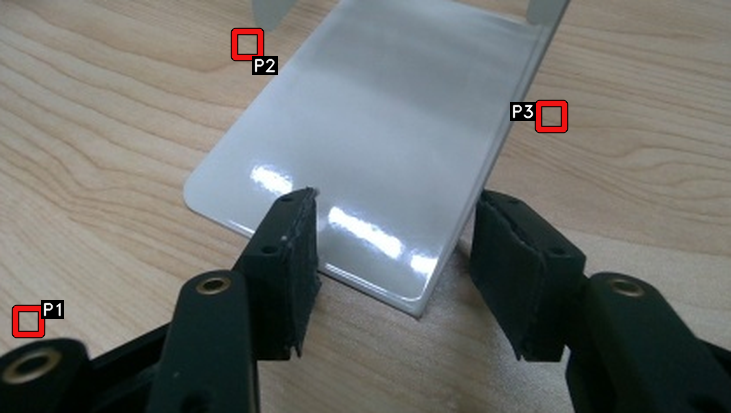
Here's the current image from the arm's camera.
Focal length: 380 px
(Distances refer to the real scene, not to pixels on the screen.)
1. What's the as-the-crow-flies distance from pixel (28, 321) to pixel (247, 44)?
12.3 centimetres.
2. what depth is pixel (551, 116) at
13.8 centimetres.
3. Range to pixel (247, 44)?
16.1 centimetres.
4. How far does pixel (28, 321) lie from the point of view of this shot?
10.3 centimetres.
